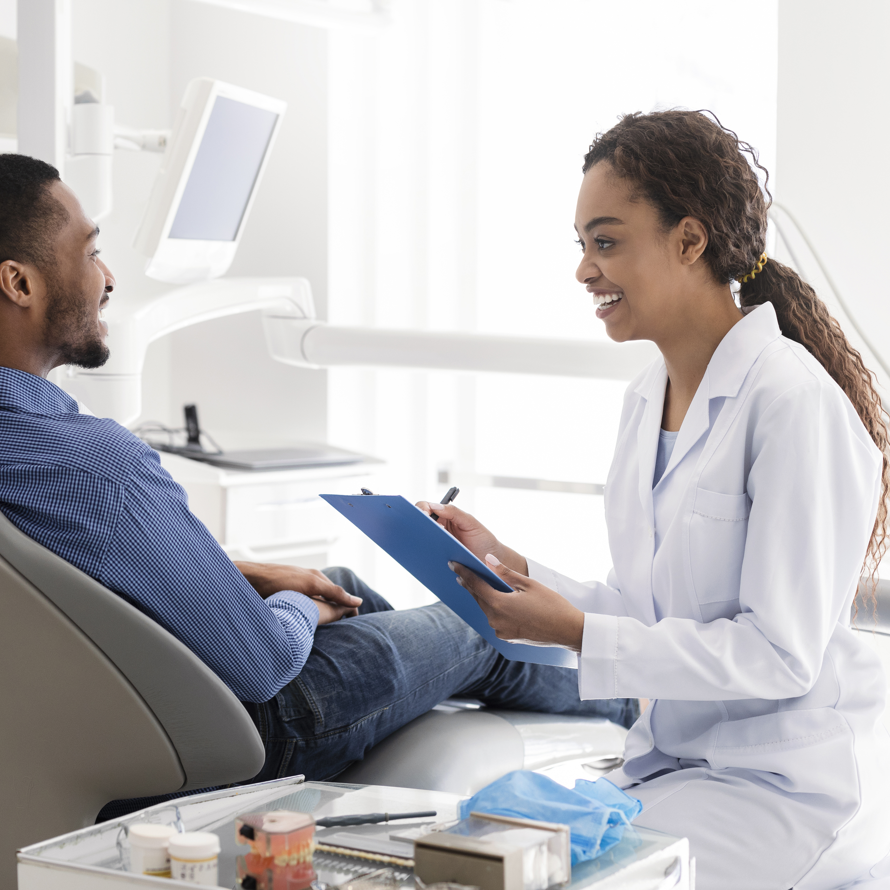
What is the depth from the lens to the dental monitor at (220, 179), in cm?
227.0
